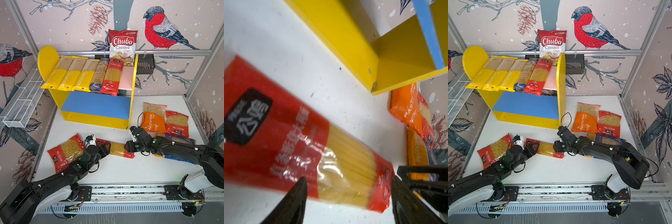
Operator: How far should the end effector advance along its axis to be level with the pack @ (344,160)?
Robot: 2.1 inches.
